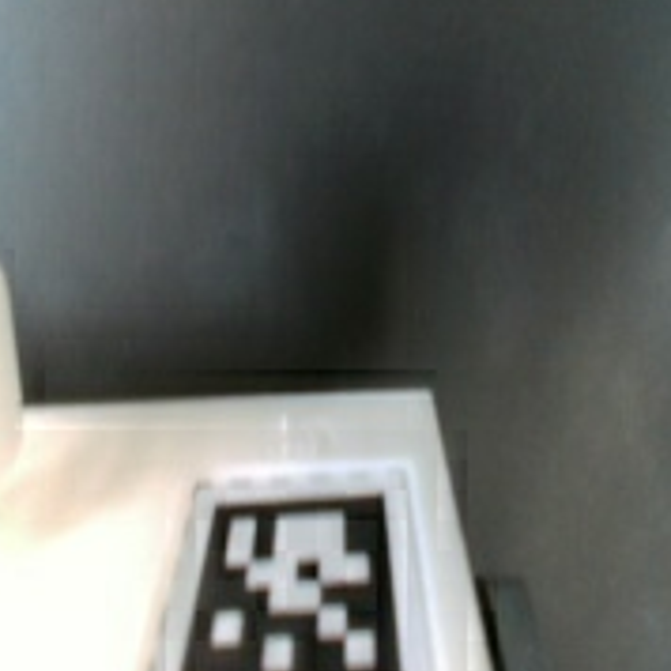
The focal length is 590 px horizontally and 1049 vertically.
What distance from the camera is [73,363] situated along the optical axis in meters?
0.112

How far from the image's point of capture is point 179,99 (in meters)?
0.103

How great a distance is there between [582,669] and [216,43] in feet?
0.328

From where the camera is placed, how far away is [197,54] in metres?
0.101

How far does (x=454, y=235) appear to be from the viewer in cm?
10.7

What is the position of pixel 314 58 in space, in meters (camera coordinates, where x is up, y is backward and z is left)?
(0.027, -0.101, 0.004)

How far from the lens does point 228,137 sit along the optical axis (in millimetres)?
104

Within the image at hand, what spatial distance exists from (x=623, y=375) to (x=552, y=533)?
0.073ft

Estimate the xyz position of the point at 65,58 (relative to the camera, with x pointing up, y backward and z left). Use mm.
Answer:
(26, -102, 46)

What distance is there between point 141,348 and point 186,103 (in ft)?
0.089

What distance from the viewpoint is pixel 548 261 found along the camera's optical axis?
0.108 meters

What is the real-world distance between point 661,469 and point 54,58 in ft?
0.390

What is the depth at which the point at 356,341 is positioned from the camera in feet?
0.363

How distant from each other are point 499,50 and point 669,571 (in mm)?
69

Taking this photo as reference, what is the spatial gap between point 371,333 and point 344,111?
0.077 ft

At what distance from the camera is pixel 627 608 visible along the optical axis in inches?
4.74

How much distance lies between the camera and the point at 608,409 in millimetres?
113

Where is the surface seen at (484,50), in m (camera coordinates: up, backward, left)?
(0.028, -0.101, -0.026)
